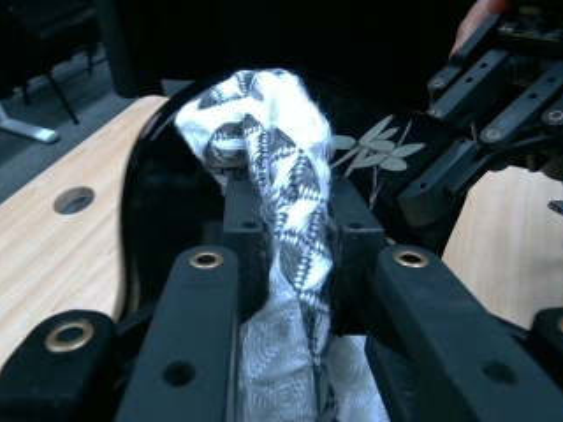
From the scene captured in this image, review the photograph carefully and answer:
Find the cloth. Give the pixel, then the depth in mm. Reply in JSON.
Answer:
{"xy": [284, 189], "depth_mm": 85}

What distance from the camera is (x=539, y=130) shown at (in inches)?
6.78

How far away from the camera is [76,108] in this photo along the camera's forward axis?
1.85 m

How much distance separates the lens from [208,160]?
97mm

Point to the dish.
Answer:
(168,176)

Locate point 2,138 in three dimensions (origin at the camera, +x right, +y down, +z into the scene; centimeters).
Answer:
(-131.4, -34.4, 169.8)

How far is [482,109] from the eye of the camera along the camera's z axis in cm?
19.4

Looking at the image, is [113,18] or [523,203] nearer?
[523,203]

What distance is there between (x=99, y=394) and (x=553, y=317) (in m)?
0.07

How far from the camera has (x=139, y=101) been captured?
616 millimetres

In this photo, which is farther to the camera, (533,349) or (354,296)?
(354,296)

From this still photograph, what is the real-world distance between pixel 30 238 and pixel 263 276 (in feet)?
1.39

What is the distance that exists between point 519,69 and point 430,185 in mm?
83

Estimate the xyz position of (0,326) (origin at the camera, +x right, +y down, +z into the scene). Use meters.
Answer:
(-0.253, 0.104, 0.325)

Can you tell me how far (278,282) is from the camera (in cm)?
8.0

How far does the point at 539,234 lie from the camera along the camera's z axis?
1.280 feet

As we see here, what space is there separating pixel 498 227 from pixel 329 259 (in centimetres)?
37.7

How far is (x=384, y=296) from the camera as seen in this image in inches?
2.82

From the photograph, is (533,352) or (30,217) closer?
(533,352)
